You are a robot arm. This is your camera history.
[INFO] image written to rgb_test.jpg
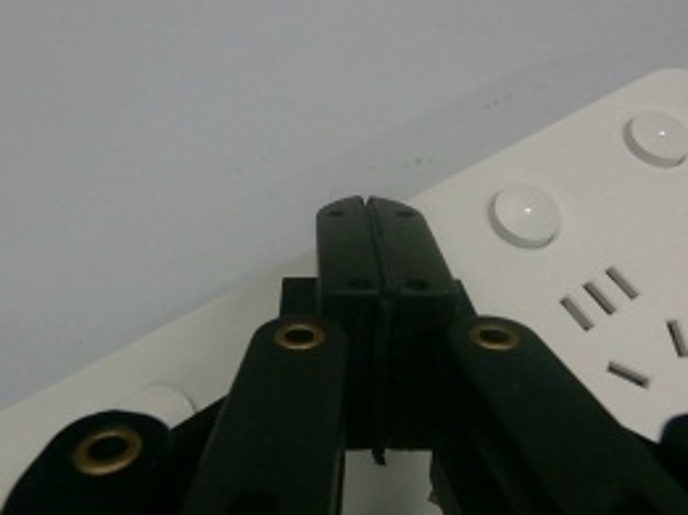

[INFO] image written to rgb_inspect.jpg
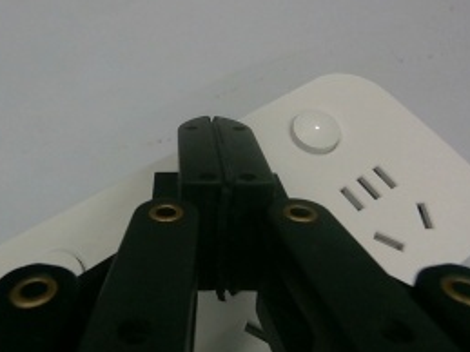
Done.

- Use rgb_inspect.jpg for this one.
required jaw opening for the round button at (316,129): 15 millimeters
